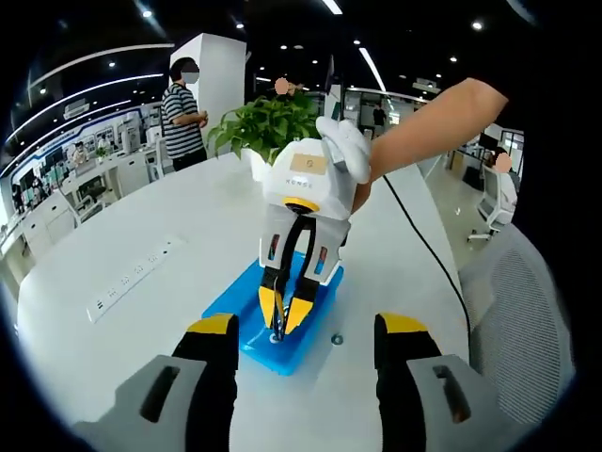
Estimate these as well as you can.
The spot at pixel 335,286 appears at a camera distance of 25 cm.
The spot at pixel 382,231 appears at a camera distance of 45 cm.
The spot at pixel 308,361 appears at a camera distance of 20 cm.
The spot at pixel 151,174 appears at a camera distance of 188 cm.
The spot at pixel 452,174 appears at a camera distance of 404 cm.
The spot at pixel 433,287 appears at a camera distance of 30 cm.
